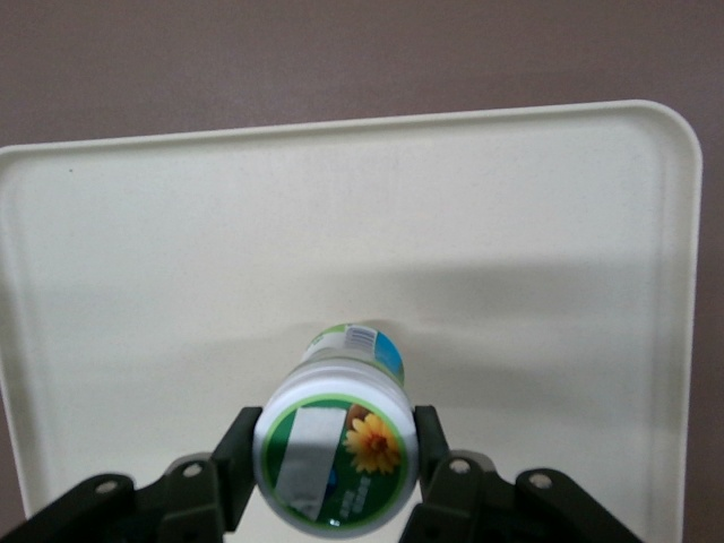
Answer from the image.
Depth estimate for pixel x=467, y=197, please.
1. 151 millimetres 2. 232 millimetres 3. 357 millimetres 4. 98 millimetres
2.
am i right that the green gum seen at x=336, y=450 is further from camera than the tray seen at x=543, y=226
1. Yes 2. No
2.
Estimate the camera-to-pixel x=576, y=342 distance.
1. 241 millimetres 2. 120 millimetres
1.
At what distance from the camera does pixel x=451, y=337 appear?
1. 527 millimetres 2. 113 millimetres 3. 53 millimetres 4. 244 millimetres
4.
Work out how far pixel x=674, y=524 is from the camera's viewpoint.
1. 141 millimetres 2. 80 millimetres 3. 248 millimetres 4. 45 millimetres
3.
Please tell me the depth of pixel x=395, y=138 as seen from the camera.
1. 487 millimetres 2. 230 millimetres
2.
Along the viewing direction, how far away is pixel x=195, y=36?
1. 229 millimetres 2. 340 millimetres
1.
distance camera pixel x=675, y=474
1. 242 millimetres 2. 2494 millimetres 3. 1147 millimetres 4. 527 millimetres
1.
